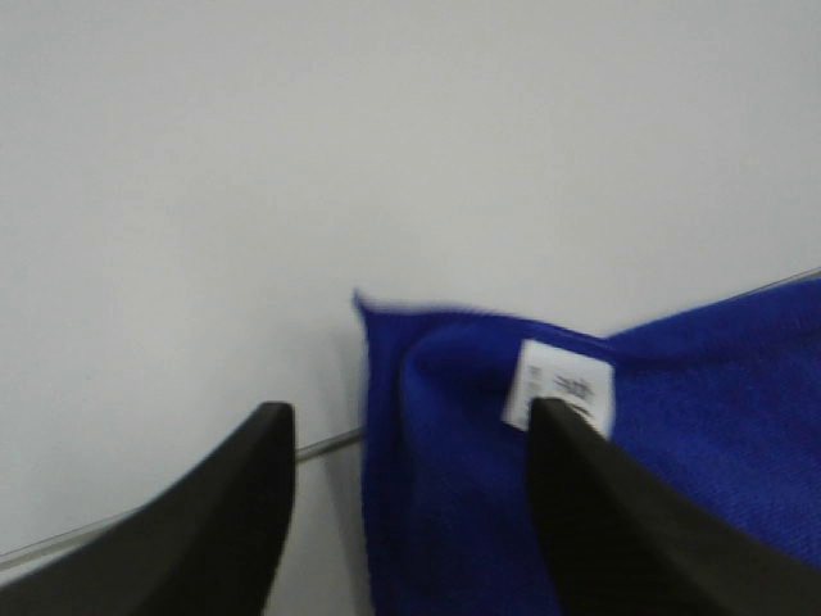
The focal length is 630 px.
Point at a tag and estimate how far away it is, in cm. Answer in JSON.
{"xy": [548, 371], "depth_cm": 19.7}
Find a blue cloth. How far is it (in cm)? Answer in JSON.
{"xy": [720, 379], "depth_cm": 19.9}
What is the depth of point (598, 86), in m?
0.280
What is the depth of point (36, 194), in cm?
23.9
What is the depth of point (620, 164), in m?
0.252
